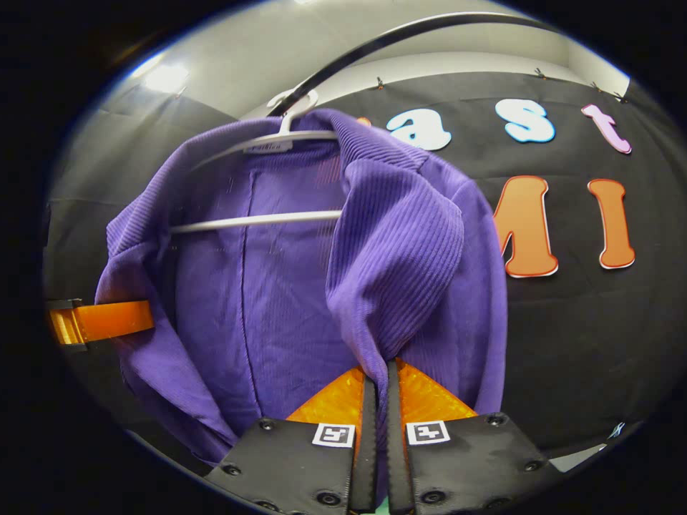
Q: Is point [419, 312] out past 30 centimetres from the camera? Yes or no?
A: No.
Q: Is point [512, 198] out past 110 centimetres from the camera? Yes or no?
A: No.
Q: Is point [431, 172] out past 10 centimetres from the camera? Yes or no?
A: Yes.
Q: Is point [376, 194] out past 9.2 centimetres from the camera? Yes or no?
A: Yes.
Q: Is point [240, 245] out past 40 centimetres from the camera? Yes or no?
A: No.
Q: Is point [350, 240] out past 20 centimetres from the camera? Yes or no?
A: No.
